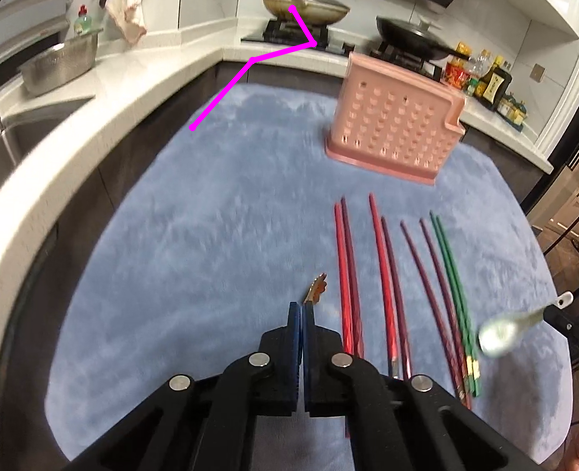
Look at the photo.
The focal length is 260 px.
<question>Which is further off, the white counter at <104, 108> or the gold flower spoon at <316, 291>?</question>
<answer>The white counter</answer>
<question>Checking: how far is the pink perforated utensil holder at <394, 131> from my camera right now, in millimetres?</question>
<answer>About 301 millimeters</answer>
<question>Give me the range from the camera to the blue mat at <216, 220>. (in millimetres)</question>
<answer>About 258 millimeters</answer>
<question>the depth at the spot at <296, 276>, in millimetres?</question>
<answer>About 233 millimeters</answer>
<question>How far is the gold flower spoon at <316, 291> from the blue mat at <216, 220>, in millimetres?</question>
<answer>About 124 millimeters</answer>
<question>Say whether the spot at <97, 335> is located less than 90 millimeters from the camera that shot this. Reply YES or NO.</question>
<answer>NO</answer>
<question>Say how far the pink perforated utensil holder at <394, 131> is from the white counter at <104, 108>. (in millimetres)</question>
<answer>About 416 millimeters</answer>
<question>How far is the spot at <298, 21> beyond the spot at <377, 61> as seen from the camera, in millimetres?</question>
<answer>About 382 millimeters</answer>
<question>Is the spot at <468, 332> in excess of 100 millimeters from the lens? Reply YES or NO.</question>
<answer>YES</answer>
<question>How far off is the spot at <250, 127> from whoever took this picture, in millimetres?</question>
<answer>About 376 millimeters</answer>
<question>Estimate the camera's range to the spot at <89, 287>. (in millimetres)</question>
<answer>About 190 millimeters</answer>
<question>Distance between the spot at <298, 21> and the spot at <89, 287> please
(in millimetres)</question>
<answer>About 942 millimeters</answer>
